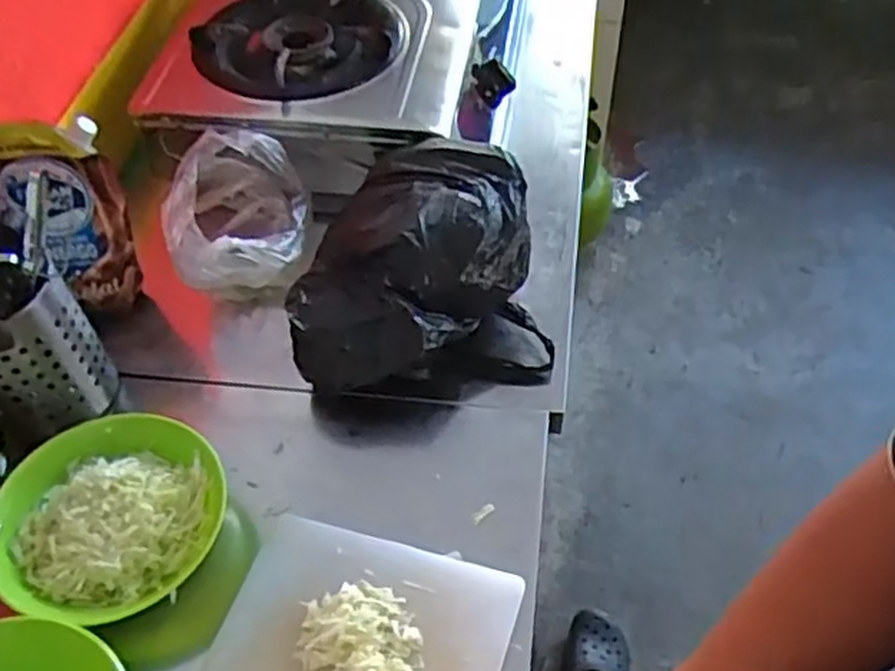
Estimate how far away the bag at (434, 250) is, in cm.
73.6
